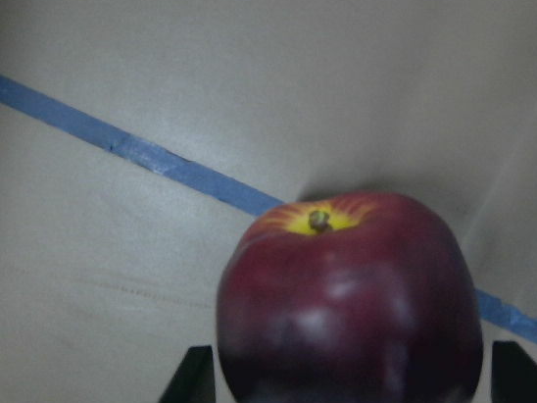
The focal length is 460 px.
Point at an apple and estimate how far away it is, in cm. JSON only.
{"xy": [347, 319], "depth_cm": 11.8}
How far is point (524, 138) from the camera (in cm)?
15.8
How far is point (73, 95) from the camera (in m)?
0.170
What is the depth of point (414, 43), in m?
0.156
